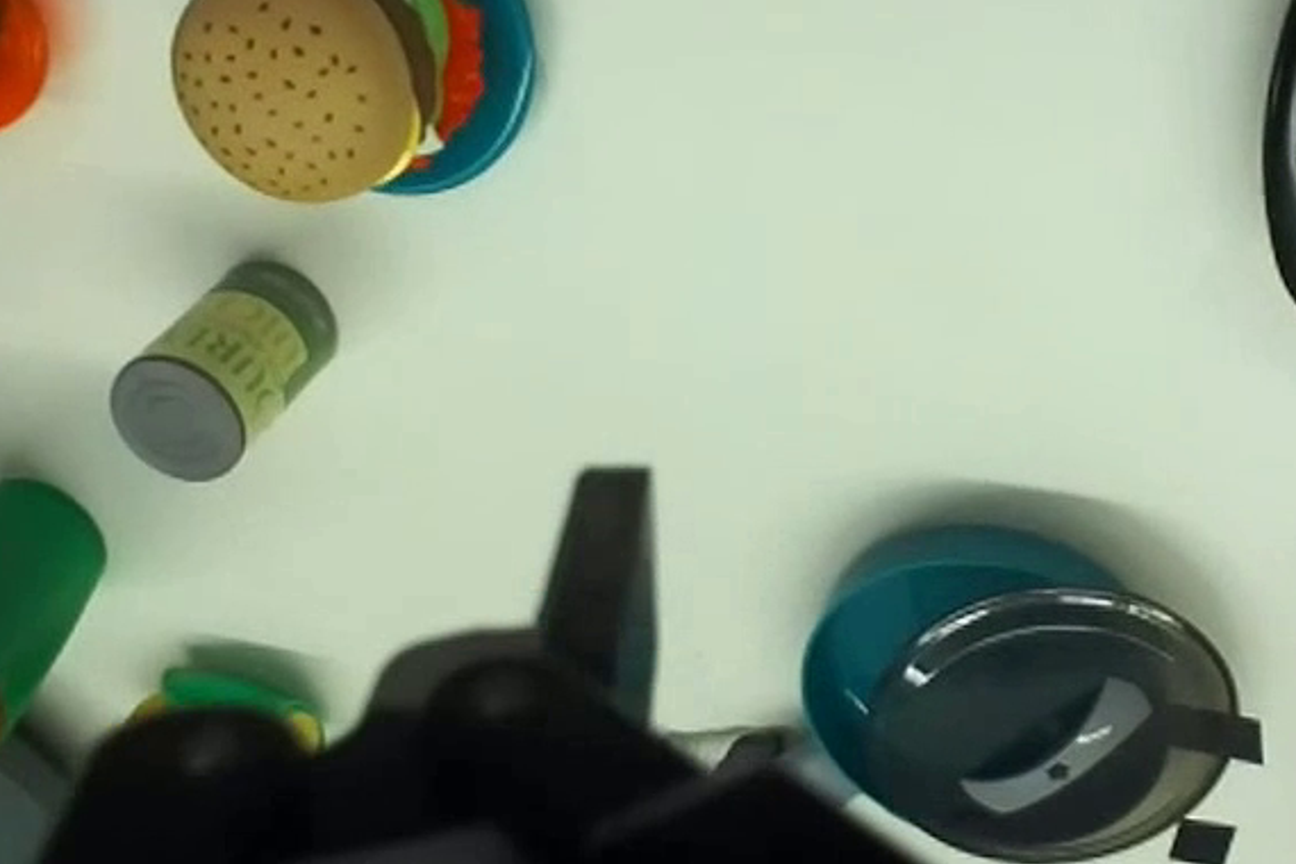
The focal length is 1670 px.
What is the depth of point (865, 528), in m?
0.527
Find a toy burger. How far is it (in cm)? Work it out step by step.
Position in the image: (358, 28)
Edge pixels: (178, 30), (530, 30)
Apparent span = 530 − 178 = 352 px
Physical span ≈ 9.2 cm
Distance from the camera = focal length × physical span ÷ apparent span = 1670 × 9.2 ÷ 352 = 43.6 cm
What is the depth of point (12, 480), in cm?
60.4
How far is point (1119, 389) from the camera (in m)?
0.481
